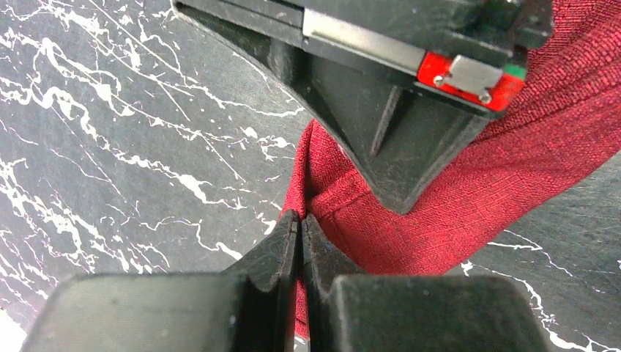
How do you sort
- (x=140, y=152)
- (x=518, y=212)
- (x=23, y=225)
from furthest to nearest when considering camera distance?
(x=23, y=225)
(x=140, y=152)
(x=518, y=212)

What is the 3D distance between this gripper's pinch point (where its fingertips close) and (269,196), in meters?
0.057

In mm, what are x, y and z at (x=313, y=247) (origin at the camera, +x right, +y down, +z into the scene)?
(3, 21, 98)

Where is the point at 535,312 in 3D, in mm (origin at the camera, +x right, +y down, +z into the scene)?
(110, 63, 148)

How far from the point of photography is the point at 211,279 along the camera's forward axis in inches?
1.31

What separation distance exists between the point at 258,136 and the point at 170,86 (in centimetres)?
7.8

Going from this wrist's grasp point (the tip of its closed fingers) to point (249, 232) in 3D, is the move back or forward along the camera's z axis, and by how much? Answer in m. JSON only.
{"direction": "forward", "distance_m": 0.068}

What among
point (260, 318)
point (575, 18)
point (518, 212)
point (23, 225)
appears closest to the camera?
point (260, 318)

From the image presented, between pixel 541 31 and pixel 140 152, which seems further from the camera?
pixel 140 152

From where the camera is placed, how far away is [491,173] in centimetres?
12.3

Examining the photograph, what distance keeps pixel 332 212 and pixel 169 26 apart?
6.39 inches

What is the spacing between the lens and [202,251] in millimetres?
245

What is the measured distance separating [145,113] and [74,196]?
0.151 meters

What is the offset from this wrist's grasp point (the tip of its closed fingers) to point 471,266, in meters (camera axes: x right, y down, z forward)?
(0.085, 0.026, 0.007)

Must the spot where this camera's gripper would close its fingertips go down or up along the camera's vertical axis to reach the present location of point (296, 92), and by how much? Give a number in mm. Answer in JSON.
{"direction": "up", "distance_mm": 47}

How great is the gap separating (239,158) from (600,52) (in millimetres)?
174

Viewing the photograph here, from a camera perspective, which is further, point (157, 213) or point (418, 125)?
point (157, 213)

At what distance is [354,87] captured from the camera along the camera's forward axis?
10.6 cm

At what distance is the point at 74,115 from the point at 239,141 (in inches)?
7.17

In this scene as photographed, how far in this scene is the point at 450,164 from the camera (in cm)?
12.5

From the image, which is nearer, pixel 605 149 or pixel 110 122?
pixel 605 149

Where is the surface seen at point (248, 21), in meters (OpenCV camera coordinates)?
(-0.016, -0.044, 0.087)

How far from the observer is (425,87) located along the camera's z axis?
0.071m

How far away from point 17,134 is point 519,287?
1.503 feet

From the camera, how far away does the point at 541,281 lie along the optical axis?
0.472ft

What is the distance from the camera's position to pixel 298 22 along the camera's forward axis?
8.1 centimetres

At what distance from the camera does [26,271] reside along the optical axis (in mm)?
416
